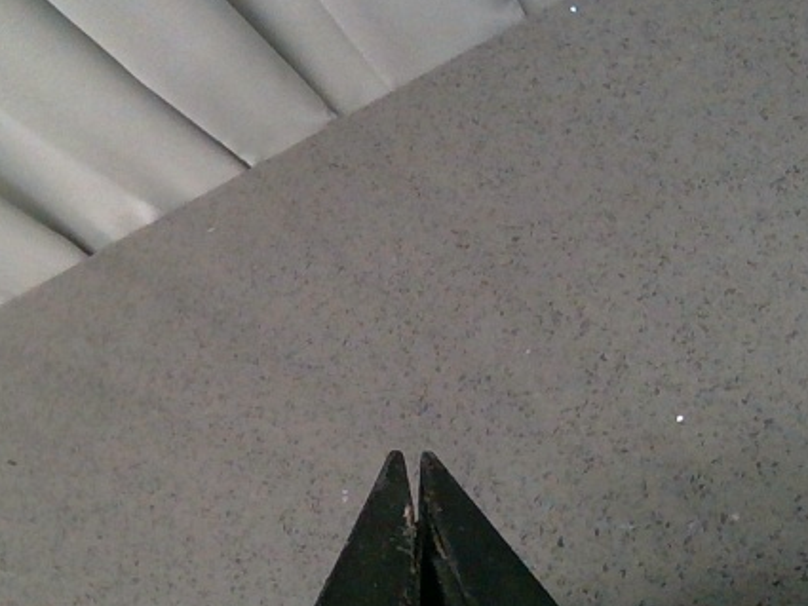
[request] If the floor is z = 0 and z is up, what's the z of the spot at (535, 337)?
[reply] 0.0 cm
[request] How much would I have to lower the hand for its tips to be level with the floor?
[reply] 22.5 cm
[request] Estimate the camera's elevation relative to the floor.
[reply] 30.8 cm
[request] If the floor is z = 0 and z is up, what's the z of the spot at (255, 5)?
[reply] 9.5 cm
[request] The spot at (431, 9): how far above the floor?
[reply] 4.0 cm
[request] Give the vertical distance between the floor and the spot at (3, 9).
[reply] 19.4 cm
